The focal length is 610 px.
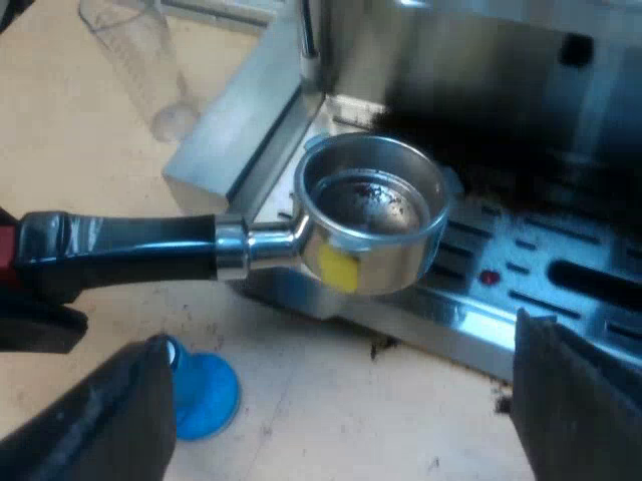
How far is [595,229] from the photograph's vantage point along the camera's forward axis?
0.338 metres

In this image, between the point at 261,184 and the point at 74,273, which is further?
the point at 261,184

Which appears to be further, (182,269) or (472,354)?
(472,354)

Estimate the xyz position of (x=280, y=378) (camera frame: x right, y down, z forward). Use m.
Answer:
(-0.030, 0.077, 0.371)

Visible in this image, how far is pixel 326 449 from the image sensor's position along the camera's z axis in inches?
13.59

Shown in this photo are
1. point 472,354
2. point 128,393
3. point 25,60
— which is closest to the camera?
point 128,393

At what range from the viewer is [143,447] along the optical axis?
0.093 m

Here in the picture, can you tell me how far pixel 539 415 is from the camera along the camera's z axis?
0.098 m

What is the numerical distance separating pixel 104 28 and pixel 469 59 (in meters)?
0.227

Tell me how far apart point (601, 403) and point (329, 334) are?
1.002 feet

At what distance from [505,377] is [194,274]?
192 mm

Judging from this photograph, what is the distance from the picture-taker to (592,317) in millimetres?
312

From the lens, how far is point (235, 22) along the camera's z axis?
532 millimetres

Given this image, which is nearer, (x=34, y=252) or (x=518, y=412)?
(x=518, y=412)

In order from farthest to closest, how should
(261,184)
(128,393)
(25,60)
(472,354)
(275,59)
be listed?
(25,60)
(275,59)
(261,184)
(472,354)
(128,393)

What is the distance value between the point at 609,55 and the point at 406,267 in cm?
16.3

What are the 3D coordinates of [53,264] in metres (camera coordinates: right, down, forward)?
(-0.103, 0.005, 0.230)

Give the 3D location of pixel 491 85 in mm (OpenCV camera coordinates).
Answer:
(91, -94, 349)

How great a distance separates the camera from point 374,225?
253 millimetres

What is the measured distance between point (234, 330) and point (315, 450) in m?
0.093

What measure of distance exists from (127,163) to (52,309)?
0.257 metres

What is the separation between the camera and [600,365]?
87mm

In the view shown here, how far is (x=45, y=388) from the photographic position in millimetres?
379
